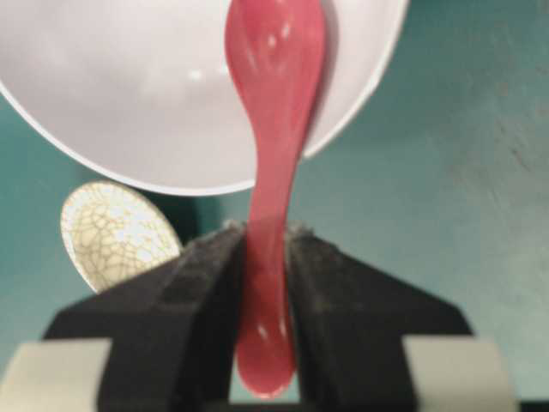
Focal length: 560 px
So how far away from us is the spot at pixel 21,290 in this picture in centimeters?
=> About 34.3 centimeters from the camera.
Determine whether the spot at pixel 356,105 or the spot at pixel 180,27 is closer to the camera.
=> The nearer one is the spot at pixel 356,105.
Checking: how far is the spot at pixel 485,128 from my camera right now in centimeters?
=> 22.0 centimeters, roughly.
